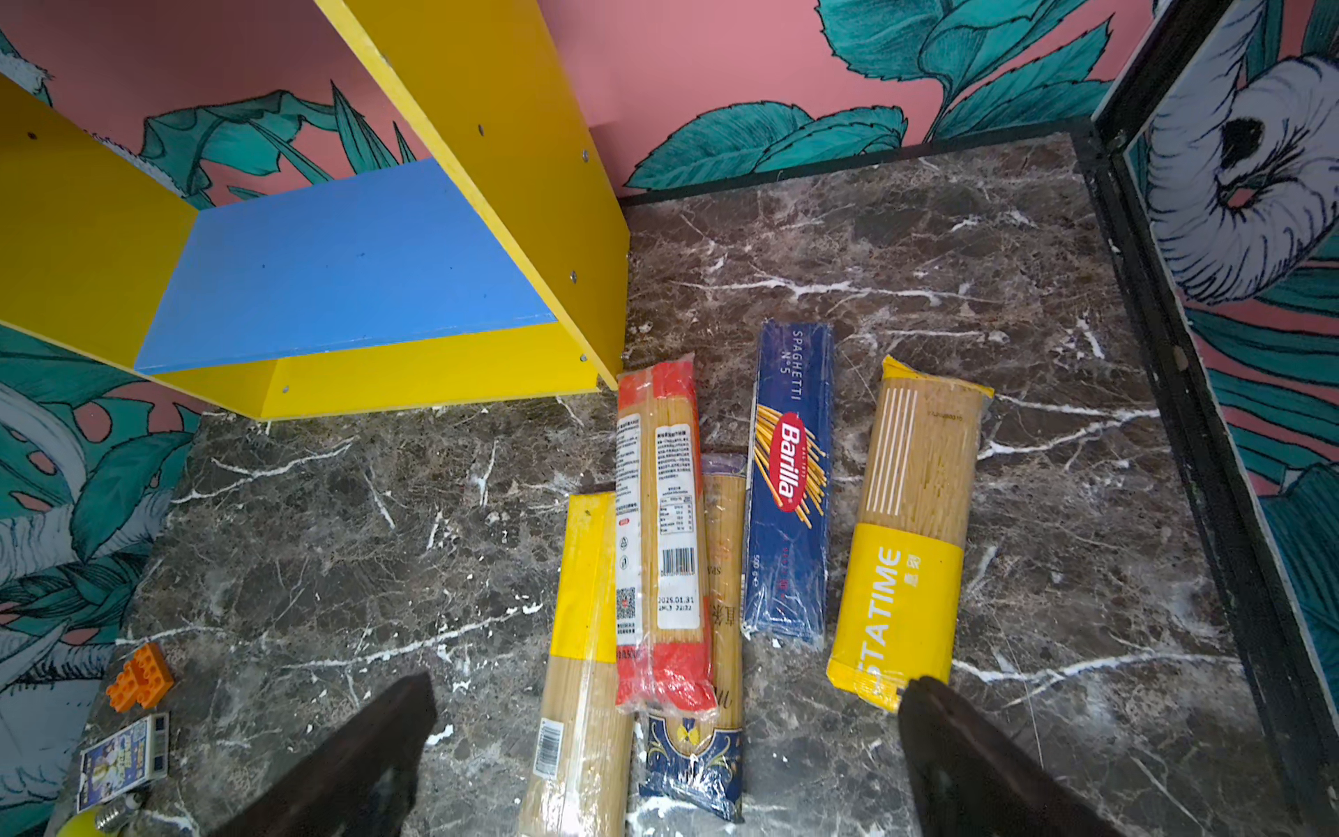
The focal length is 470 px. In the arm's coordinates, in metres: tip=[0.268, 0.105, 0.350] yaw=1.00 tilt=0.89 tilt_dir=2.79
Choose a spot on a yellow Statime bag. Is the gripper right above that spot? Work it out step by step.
Yellow Statime bag: at (905, 536)
Going straight down, the gripper lands at: (765, 656)
Error right in the picture ≈ 0.119 m
Error up in the picture ≈ 0.083 m
Picture right, in the arm's axes = (cos(yaw), sin(yaw)) = (cos(1.00), sin(1.00)) = (0.540, 0.841)
Picture up, in the arm's axes = (-sin(yaw), cos(yaw)) = (-0.841, 0.540)
Move = error right × picture right + error up × picture up = 0.119 × (0.540, 0.841) + 0.083 × (-0.841, 0.540) = (-0.006, 0.145) m
New position = tip + move = (0.268, 0.105) + (-0.006, 0.145) = (0.262, 0.250) m
Length of the move = √((-0.006)² + 0.145²) = 0.145 m
Lined up (within 0.02 m)? 0.145 ≥ 0.02, so no
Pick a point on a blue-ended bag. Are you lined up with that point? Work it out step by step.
Blue-ended bag: at (696, 761)
Going straight down, the gripper lands at: (765, 656)
Error right in the picture ≈ -0.056 m
Error up in the picture ≈ -0.067 m
Picture right, in the arm's axes = (cos(yaw), sin(yaw)) = (cos(1.00), sin(1.00)) = (0.540, 0.841)
Picture up, in the arm's axes = (-sin(yaw), cos(yaw)) = (-0.841, 0.540)
Move = error right × picture right + error up × picture up = -0.056 × (0.540, 0.841) + (-0.067) × (-0.841, 0.540) = (0.026, -0.083) m
New position = tip + move = (0.268, 0.105) + (0.026, -0.083) = (0.294, 0.022) m
Length of the move = √(0.026² + (-0.083)²) = 0.087 m
Lined up (within 0.02 m)? 0.087 ≥ 0.02, so no
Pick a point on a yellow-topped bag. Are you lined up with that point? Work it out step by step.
Yellow-topped bag: at (579, 653)
Going straight down, the gripper lands at: (765, 656)
Error right in the picture ≈ -0.156 m
Error up in the picture ≈ 0.004 m
Picture right, in the arm's axes = (cos(yaw), sin(yaw)) = (cos(1.00), sin(1.00)) = (0.540, 0.841)
Picture up, in the arm's axes = (-sin(yaw), cos(yaw)) = (-0.841, 0.540)
Move = error right × picture right + error up × picture up = -0.156 × (0.540, 0.841) + 0.004 × (-0.841, 0.540) = (-0.088, -0.129) m
New position = tip + move = (0.268, 0.105) + (-0.088, -0.129) = (0.180, -0.024) m
Length of the move = √((-0.088)² + (-0.129)²) = 0.156 m
Lined up (within 0.02 m)? 0.156 ≥ 0.02, so no
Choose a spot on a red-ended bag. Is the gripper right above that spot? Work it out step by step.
Red-ended bag: at (660, 536)
Going straight down, the gripper lands at: (765, 656)
Error right in the picture ≈ -0.077 m
Error up in the picture ≈ 0.088 m
Picture right, in the arm's axes = (cos(yaw), sin(yaw)) = (cos(1.00), sin(1.00)) = (0.540, 0.841)
Picture up, in the arm's axes = (-sin(yaw), cos(yaw)) = (-0.841, 0.540)
Move = error right × picture right + error up × picture up = -0.077 × (0.540, 0.841) + 0.088 × (-0.841, 0.540) = (-0.116, -0.017) m
New position = tip + move = (0.268, 0.105) + (-0.116, -0.017) = (0.152, 0.088) m
Length of the move = √((-0.116)² + (-0.017)²) = 0.117 m
Lined up (within 0.02 m)? 0.117 ≥ 0.02, so no
